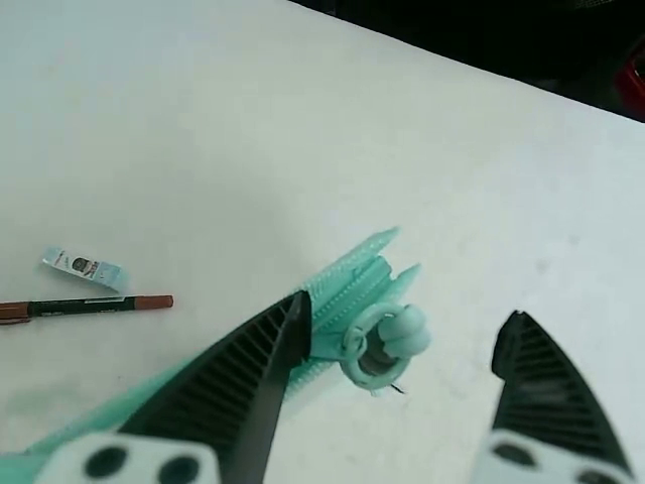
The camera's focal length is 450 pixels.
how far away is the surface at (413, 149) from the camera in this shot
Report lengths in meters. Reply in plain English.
The range from the camera to the surface at (413, 149) is 0.329 m.
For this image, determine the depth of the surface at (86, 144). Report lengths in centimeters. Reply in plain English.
The surface at (86, 144) has a depth from the camera of 32.4 cm.
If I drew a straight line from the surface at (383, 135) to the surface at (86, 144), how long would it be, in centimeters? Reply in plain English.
A straight line from the surface at (383, 135) to the surface at (86, 144) would be 21.2 cm long.
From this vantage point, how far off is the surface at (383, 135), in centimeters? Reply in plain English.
From where the picture was taken, the surface at (383, 135) is about 33.0 cm away.
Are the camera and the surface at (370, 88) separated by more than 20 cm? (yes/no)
Yes.
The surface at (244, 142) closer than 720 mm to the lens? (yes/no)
Yes.
